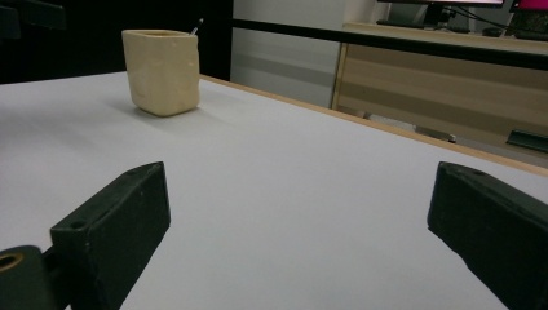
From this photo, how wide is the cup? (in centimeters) Roughly 9.8 cm.
